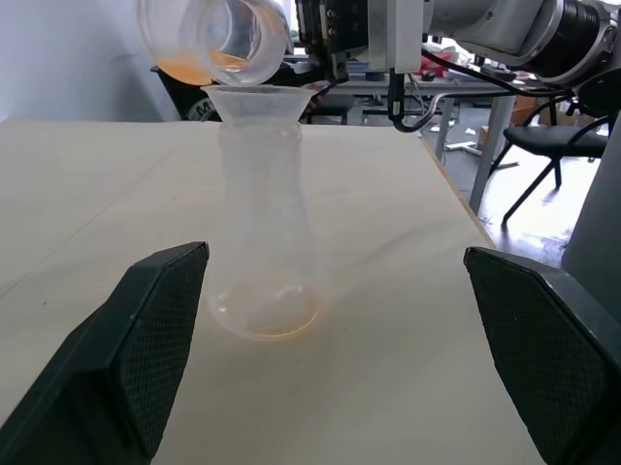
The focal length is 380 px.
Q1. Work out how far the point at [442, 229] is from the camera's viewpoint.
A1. 395 millimetres

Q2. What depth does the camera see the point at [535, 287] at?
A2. 72 millimetres

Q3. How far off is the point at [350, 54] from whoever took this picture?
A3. 241 millimetres

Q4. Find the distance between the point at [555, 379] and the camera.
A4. 66 millimetres

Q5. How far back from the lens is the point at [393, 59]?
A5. 218 millimetres

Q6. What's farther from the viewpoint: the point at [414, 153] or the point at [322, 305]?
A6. the point at [414, 153]

